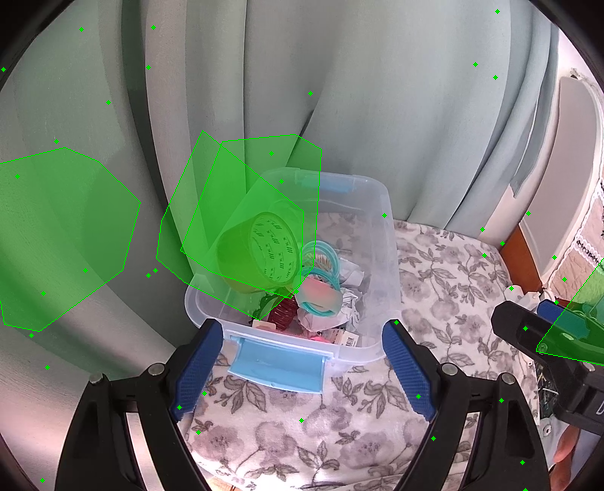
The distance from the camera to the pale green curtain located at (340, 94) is 29.7 centimeters.
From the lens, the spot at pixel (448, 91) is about 26.3 centimeters away.
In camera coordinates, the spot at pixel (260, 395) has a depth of 28.5 centimeters.
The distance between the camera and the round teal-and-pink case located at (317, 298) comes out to 24.6 centimeters.
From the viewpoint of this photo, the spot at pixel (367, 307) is 27.4 centimeters away.
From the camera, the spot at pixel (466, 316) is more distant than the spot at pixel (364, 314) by 8.2 centimeters.
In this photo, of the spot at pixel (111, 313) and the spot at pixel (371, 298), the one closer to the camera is the spot at pixel (111, 313).
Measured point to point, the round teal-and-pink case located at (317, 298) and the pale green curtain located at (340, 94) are 31.1 centimeters apart.
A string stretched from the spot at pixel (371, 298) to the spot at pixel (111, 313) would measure 28.8 centimeters.
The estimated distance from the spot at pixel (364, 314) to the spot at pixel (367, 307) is 1.1 centimeters.
